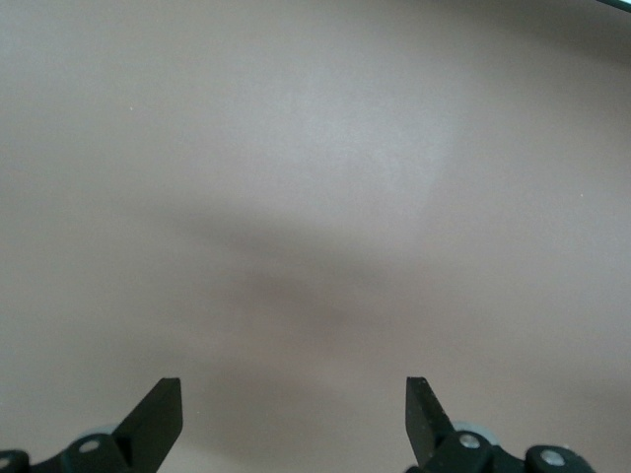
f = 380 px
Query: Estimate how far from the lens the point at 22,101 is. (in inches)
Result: 18.2
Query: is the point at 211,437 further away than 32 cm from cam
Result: Yes
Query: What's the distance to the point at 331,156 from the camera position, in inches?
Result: 18.4
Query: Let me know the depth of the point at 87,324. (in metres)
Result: 0.504
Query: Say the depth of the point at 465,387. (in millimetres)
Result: 514
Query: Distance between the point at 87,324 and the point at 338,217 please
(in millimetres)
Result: 362
